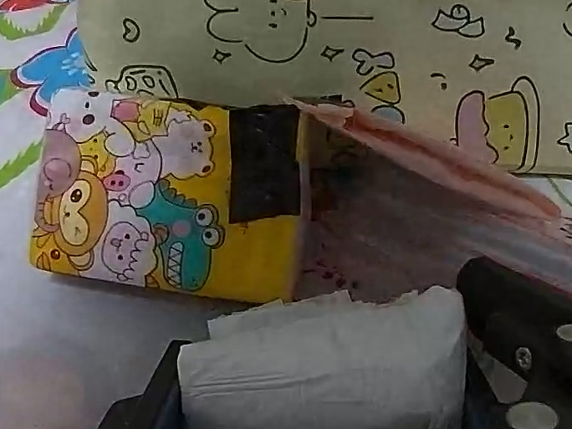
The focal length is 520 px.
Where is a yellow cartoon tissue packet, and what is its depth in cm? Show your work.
Location: (165, 193)
Edges: (162, 288), (177, 100)
Apparent size = √((177 − 162)² + (288 − 100)²) = 189 px
Actual size ≈ 4.8 cm
Depth = focal length × actual size ÷ apparent size = 520 × 4.8 ÷ 189 = 13.2 cm
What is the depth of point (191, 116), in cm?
12.4
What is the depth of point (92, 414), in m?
0.113
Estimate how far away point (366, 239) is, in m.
0.157
